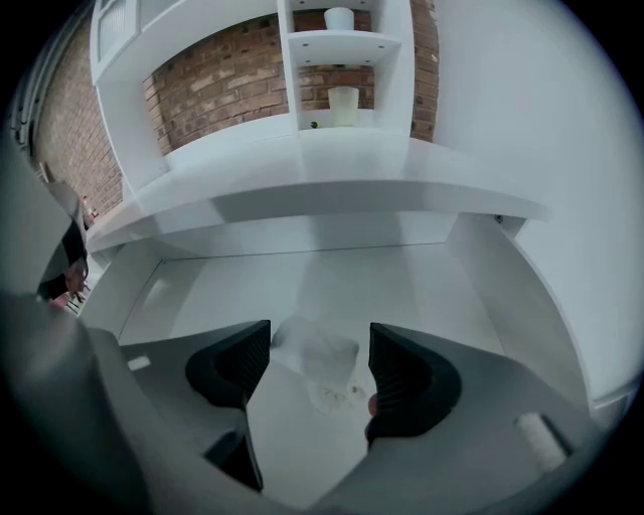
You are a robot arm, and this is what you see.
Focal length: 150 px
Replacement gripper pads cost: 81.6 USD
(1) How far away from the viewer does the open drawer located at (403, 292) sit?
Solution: I'd estimate 15.6 cm.
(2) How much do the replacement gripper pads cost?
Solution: 81.6 USD
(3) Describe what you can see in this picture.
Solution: My gripper's two black-tipped fingers are reaching over an open white drawer that holds a crumpled, translucent whitish item, with white shelving and a brick wall behind it.
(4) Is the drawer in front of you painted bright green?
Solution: No, it's white.
